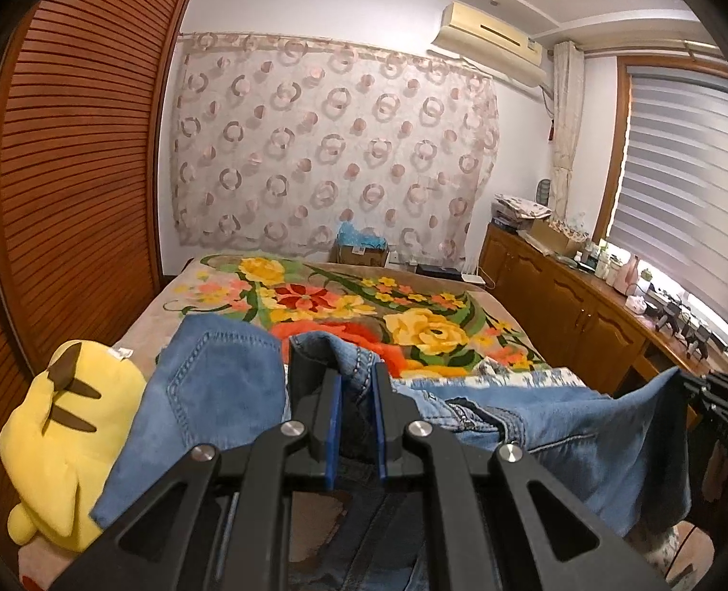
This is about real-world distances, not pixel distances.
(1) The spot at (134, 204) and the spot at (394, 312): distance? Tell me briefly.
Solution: About 103.2 cm.
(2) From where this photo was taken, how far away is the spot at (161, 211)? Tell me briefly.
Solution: The camera is 166.6 cm from the spot at (161, 211).
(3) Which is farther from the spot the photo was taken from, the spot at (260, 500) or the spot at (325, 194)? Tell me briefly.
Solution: The spot at (325, 194) is the more distant one.
